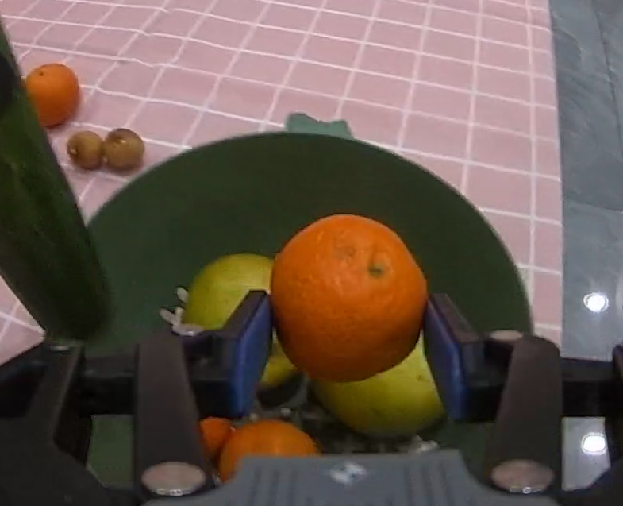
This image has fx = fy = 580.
Tell me how far into the scene pixel (x=497, y=136) sits, measured from the camera. In cm, please. Leave out the unit.
40.2
Which is closer to the camera if you compare pixel (x=339, y=406) and pixel (x=279, y=222)?
pixel (x=339, y=406)
Now determine: pixel (x=85, y=276) or pixel (x=293, y=196), which is farther from the camera?
pixel (x=293, y=196)
camera to pixel (x=176, y=66) distance pls
In cm, please. Leave out the unit.
43.9
Please tell me the depth of pixel (x=558, y=171) as seen from the camera. In cm, please. Leave out the unit.
38.3
